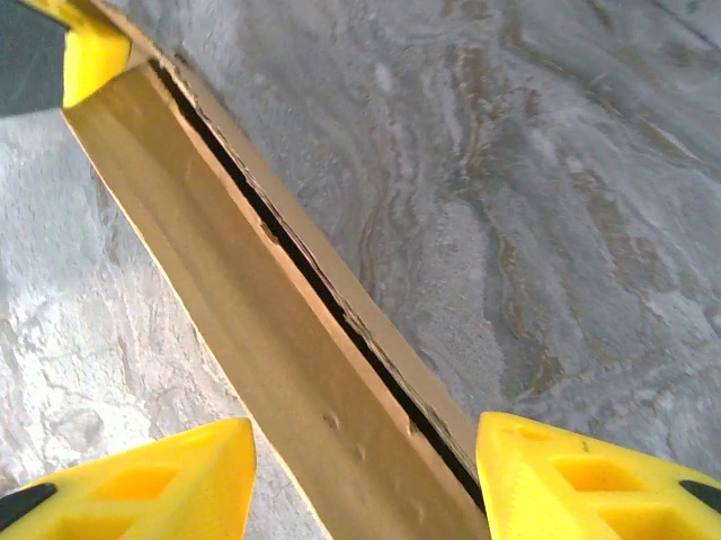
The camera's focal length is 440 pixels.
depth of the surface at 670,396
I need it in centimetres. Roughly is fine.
33cm

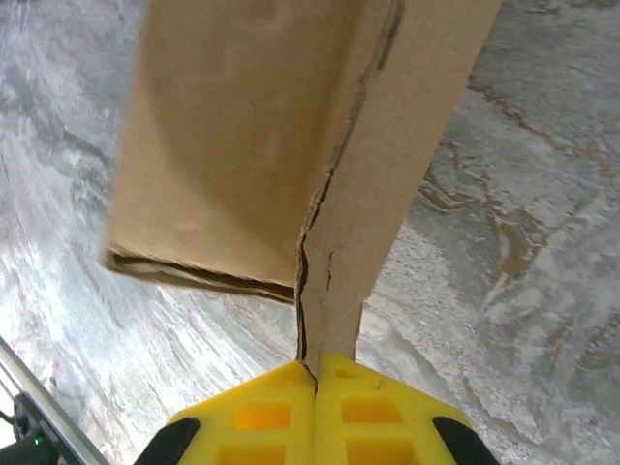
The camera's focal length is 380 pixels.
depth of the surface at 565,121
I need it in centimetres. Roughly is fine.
15cm

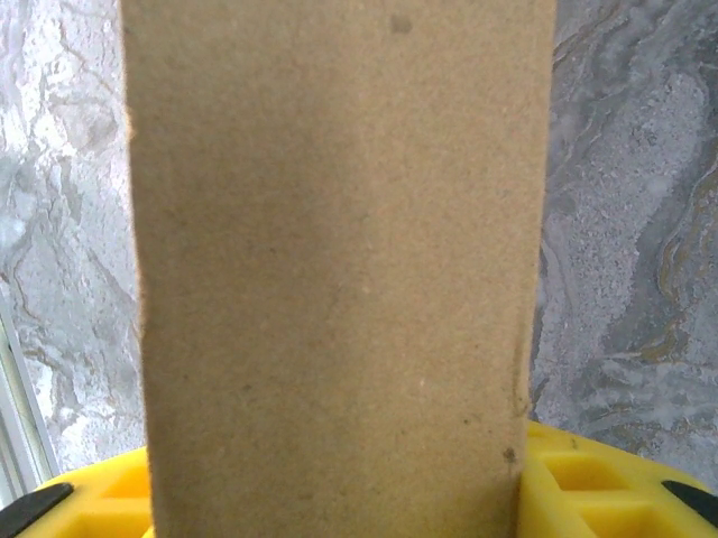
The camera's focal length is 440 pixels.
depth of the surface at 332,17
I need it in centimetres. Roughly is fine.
5cm

